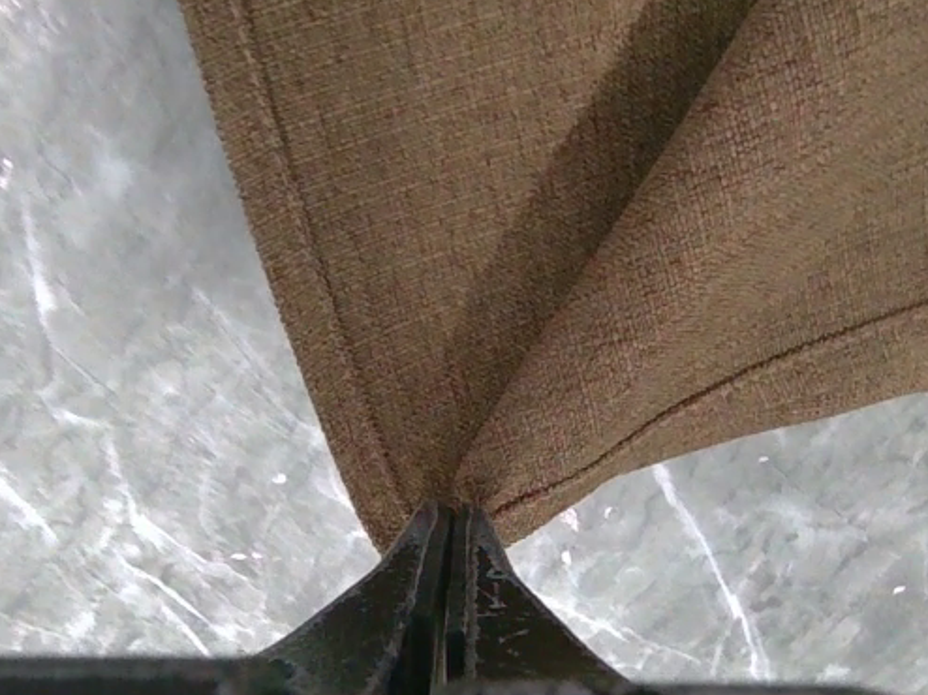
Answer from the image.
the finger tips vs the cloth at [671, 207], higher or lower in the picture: lower
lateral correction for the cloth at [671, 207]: right
